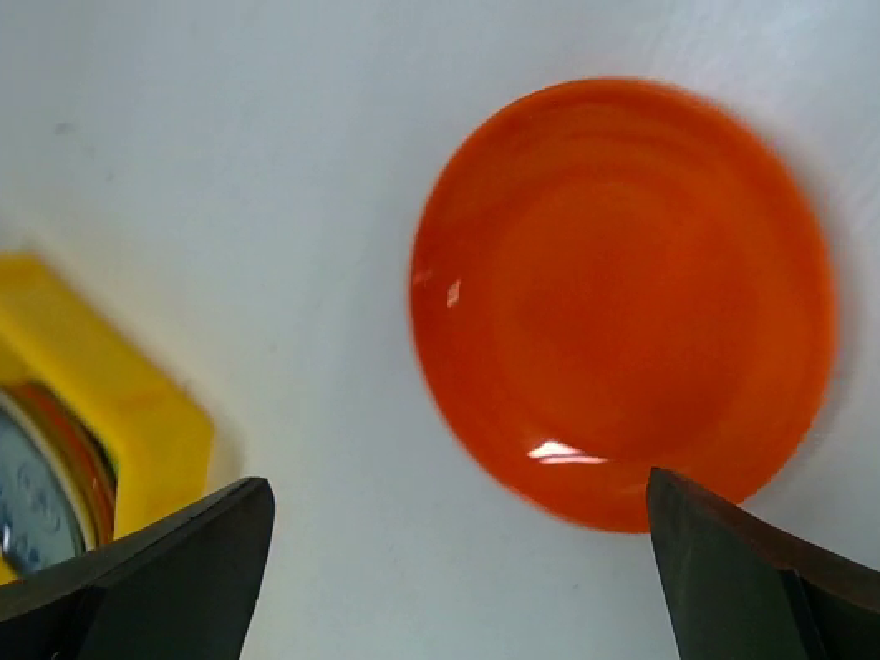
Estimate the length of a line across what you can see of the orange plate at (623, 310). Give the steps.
Actual size ≈ 14.6 cm
Edge pixels: (421, 363), (821, 239)
Size in the image = sqrt((821 - 421)^2 + (363 - 239)^2) = 419 px
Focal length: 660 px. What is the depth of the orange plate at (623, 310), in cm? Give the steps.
Depth = focal length * actual size / size in the image = 660 * 14.6 / 419 = 23.0 cm
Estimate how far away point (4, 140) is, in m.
0.436
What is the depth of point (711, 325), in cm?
20.5
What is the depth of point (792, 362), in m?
0.189
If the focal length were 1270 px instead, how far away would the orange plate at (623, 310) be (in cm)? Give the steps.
Depth = focal length * actual size / size in the image = 1270 * 14.6 / 419 = 44.3 cm
